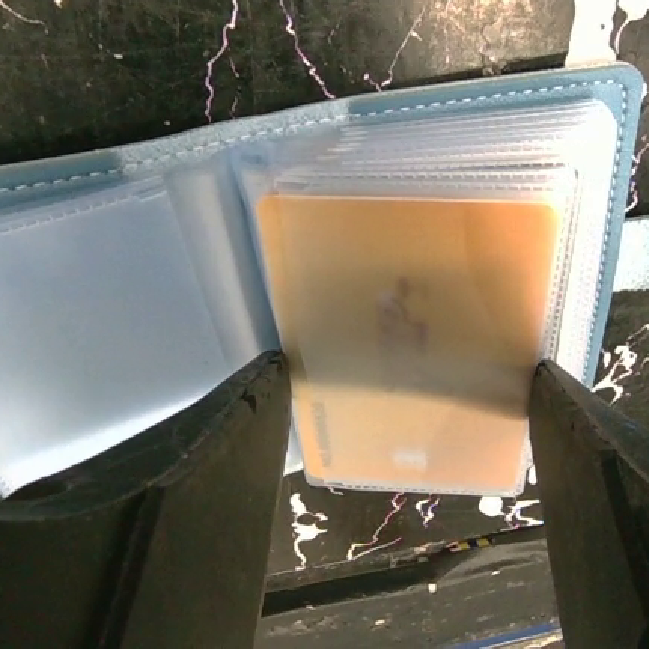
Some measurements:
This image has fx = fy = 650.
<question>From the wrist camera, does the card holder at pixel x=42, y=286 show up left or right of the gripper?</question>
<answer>Left.</answer>
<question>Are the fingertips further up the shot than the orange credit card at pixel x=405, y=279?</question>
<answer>No.</answer>
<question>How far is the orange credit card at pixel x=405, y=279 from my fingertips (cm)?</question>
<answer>3.2 cm.</answer>
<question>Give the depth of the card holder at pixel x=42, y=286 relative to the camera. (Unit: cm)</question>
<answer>12.5 cm.</answer>
